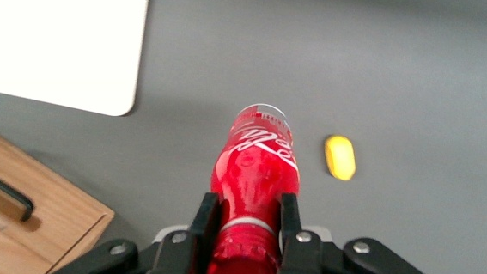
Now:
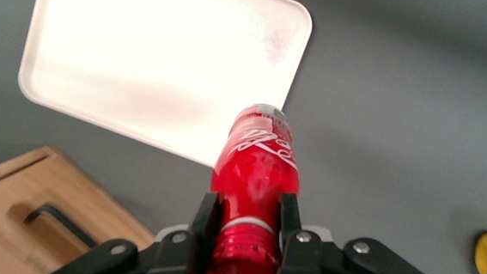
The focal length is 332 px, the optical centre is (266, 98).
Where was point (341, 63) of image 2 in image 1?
[180, 13]
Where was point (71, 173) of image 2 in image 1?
out of view
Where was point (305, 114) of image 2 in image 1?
[161, 59]
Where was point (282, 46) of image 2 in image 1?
[130, 7]
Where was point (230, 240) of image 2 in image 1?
moved
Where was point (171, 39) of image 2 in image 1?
[43, 15]
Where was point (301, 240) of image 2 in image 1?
on the gripper
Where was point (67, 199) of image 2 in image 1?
out of view
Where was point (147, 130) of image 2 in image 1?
[41, 93]
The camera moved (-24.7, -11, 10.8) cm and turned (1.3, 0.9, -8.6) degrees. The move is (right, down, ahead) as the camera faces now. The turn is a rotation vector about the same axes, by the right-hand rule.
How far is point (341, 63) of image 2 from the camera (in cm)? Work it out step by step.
Same point in image 1: (180, 13)
Lens distortion: small
With the camera's turn undone = (180, 13) rotated by (-1.3, -0.9, 8.6) degrees = (188, 8)
Shift in x = 188 - 341 = -153 px
Pixels from centre = 188 - 266 = -78 px
Depth = (focal length * move right - pixels from centre * move ahead) / shift = (332 * (-24.7) - (-78) * 10.8) / (-153) = (-8200.4 - (-842.4)) / (-153) = -7358 / (-153) = 48.1 cm
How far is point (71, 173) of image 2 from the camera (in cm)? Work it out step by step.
Same point in image 1: out of view, so can't triangulate
Estimated depth: about 50.0 cm
